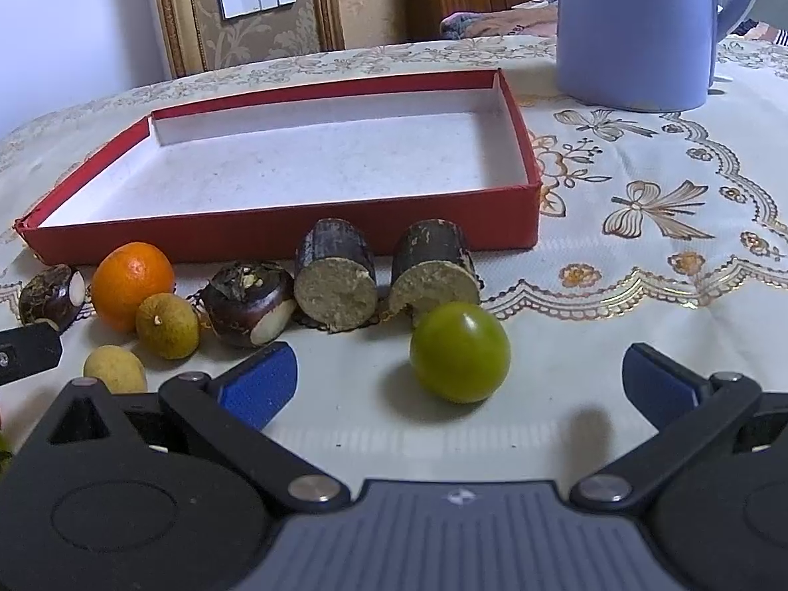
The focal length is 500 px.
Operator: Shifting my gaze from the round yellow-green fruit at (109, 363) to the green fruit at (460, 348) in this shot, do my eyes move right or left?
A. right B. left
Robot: A. right
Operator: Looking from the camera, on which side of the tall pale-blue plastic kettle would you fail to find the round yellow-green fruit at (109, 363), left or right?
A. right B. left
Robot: A. right
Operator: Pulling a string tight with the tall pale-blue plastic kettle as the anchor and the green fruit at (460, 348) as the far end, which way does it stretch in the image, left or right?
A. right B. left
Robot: B. left
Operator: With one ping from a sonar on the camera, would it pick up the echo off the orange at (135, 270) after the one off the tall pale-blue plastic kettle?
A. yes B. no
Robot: B. no
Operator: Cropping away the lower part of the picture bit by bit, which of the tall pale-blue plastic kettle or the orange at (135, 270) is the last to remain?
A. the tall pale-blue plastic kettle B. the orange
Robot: A. the tall pale-blue plastic kettle
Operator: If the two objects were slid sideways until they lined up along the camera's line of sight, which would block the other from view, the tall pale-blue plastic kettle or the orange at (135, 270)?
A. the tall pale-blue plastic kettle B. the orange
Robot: B. the orange
